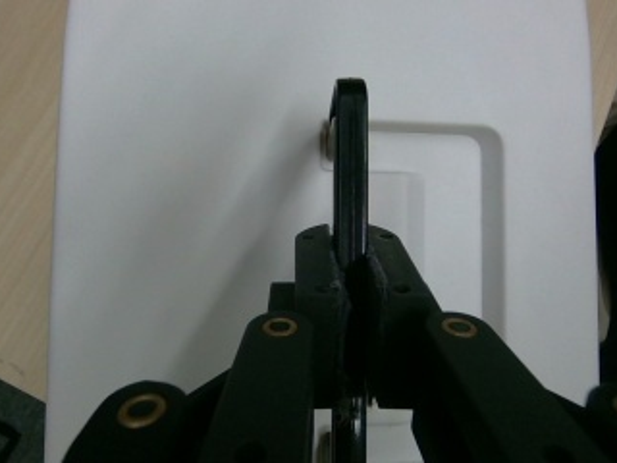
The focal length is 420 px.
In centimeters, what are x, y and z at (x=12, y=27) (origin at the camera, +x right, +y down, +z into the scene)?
(-23.0, -15.8, 32.1)

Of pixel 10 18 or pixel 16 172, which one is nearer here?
pixel 16 172

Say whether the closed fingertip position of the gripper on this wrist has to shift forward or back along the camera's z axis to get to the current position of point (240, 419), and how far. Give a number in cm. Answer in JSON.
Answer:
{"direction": "back", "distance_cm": 6.0}

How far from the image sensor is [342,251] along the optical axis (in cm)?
9.6

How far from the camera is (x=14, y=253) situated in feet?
0.939

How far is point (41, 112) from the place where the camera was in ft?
1.007

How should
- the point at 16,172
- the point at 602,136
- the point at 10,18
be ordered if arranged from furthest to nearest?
the point at 602,136 → the point at 10,18 → the point at 16,172

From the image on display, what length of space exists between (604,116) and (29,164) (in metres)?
0.426

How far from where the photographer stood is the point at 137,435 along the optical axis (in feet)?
0.175

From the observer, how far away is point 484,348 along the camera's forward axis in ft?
0.222

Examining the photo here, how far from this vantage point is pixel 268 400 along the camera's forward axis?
2.24 inches

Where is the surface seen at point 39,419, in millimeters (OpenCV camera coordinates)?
(-590, 413, 907)

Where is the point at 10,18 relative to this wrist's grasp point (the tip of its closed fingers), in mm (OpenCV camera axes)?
(-242, -174, 209)

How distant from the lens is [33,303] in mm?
280

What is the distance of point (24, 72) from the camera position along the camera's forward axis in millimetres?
314

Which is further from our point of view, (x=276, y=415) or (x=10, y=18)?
(x=10, y=18)

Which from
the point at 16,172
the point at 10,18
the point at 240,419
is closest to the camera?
the point at 240,419

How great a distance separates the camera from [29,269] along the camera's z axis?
0.284 metres

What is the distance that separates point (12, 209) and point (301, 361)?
310mm

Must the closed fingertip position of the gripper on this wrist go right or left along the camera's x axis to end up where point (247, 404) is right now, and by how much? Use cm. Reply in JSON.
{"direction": "left", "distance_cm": 1.7}

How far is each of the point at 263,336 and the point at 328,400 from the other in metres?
0.021

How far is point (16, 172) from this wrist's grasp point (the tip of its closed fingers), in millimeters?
290

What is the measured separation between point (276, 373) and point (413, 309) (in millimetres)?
30

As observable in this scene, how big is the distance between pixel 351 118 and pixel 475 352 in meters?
0.056

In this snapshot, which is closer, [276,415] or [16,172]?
[276,415]

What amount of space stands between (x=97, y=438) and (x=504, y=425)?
0.169 feet

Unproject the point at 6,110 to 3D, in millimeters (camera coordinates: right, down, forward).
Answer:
(-224, -90, 308)
